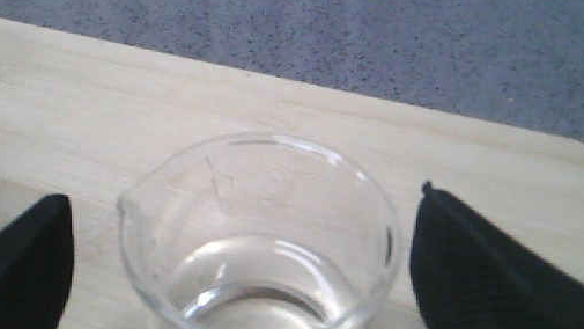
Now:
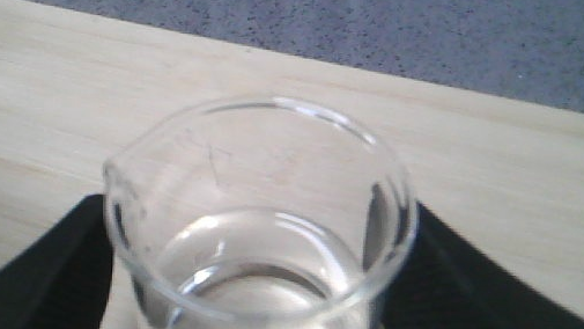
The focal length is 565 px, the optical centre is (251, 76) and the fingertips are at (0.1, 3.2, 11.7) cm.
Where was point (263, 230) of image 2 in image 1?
[262, 255]
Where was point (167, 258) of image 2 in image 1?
[173, 283]
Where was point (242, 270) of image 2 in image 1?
[243, 292]
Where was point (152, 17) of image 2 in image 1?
[156, 40]
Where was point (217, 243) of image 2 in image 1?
[220, 266]
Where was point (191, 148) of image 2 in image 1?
[196, 175]
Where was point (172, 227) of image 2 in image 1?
[178, 251]
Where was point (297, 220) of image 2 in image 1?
[295, 247]
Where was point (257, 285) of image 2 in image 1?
[257, 306]
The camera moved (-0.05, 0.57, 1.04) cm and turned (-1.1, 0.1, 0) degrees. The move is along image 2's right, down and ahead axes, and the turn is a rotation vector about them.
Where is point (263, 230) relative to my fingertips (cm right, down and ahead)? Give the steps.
Match in image 1: (262, 255)
Lens distortion: small
With the camera's turn undone = (262, 255) rotated by (1.1, -0.1, 0) degrees = (261, 243)
Shift in y = 243 - 230 = 13 px
Pixels from centre = 243 - 76 = 167 px
Depth = (focal length * move down - pixels from centre * move ahead) / shift = (565 * 0.57 - 167 * 1.04) / 13 = (322.05 - 173.68) / 13 = 148.37 / 13 = 11.4 cm
Right of the camera = (x - centre x) * depth / focal length = (263 - 251) * 11.4 / 565 = 0.2 cm
Down from the camera = (y - centre y) * depth / focal length = (230 - 76) * 11.4 / 565 = 3.1 cm
Offset = (right, down, depth) - fingertips = (0.2, 3.1, 11.4) - (0.1, 3.2, 11.7) = (0.1, -0.1, -0.3) cm
If I closed now, would that point be between the fingertips? yes
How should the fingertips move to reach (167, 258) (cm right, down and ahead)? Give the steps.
Match in image 1: (173, 283)
Lens distortion: small, but the parallax is too slight for a reliable depth
Estimated depth: about 12.1 cm
Right of the camera = (x - centre x) * depth / focal length = (167 - 251) * 12.1 / 565 = -1.8 cm
Down from the camera = (y - centre y) * depth / focal length = (258 - 76) * 12.1 / 565 = 3.9 cm
Offset = (right, down, depth) - fingertips = (-1.8, 3.9, 12.1) - (0.1, 3.2, 11.7) = (-1.9, 0.7, 0.4) cm
If I closed now, would that point be between the fingertips? yes
